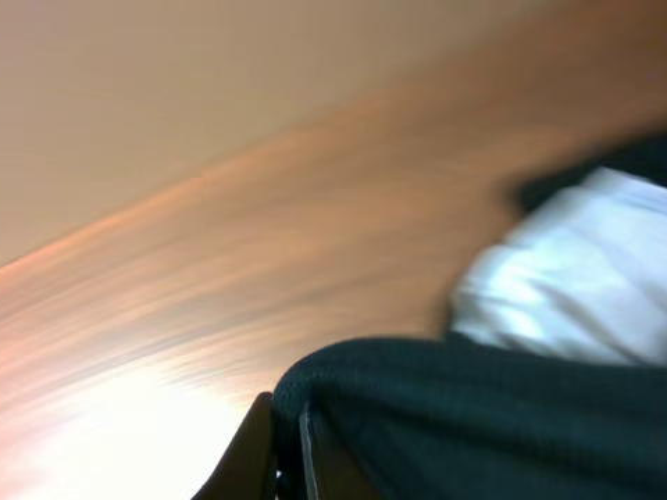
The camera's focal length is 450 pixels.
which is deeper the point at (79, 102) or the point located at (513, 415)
point at (79, 102)
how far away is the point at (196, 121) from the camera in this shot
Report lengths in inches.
20
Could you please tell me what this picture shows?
It is a blurry close-up of a dark, rounded object in front of a brown surface, with something white and crumpled-looking on the right.
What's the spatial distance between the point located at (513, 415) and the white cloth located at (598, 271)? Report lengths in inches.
5
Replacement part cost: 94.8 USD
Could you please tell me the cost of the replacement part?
The replacement part costs 94.8 USD.
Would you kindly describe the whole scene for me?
A brown, wood-like surface runs diagonally across the view, with a plain beige area at the upper left and a bright glare at the lower left. A dark, smooth object fills the lower right, and behind it lies a white, cloth-like item with something black beside it. Most of the image is blurred.
